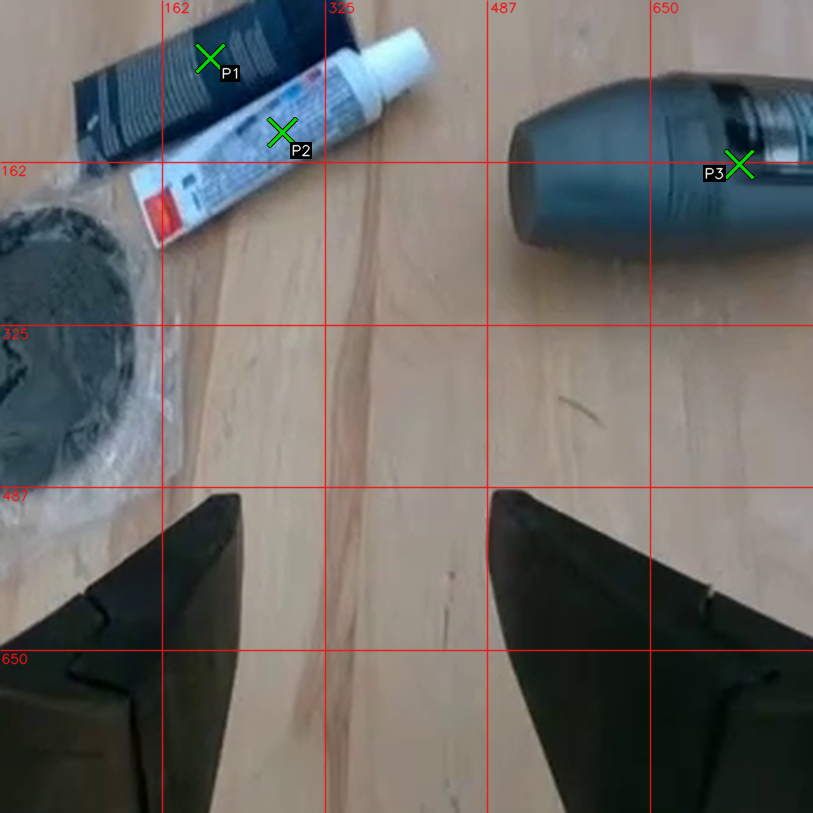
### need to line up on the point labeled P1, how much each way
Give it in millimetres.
Left by 37 mm and up by 65 mm

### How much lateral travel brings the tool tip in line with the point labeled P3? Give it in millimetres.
Right by 95 mm

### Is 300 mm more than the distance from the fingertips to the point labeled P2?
Yes

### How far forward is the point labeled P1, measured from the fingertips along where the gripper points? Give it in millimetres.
Around 182 mm

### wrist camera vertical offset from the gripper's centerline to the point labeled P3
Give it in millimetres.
Up by 39 mm

